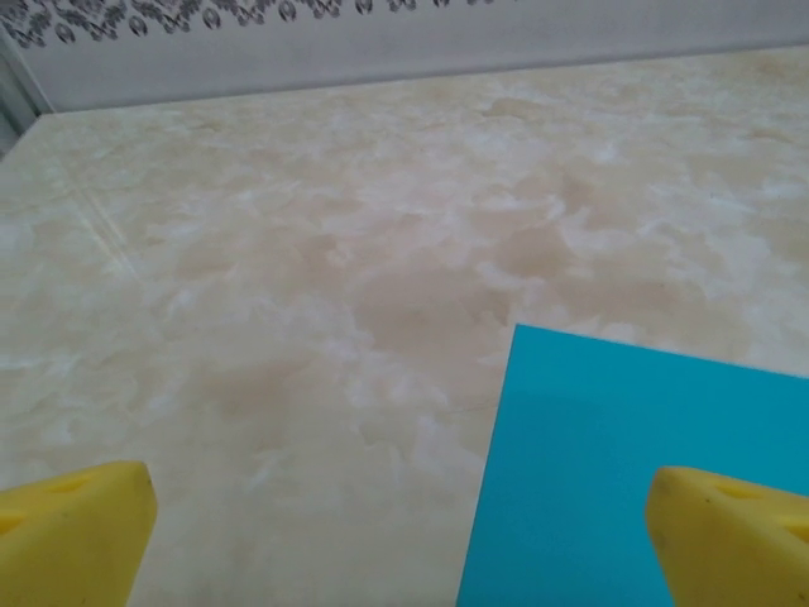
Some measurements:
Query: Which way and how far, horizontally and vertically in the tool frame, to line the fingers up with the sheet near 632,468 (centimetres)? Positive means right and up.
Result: 8.2, -5.5
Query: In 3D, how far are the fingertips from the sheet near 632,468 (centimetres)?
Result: 11.6
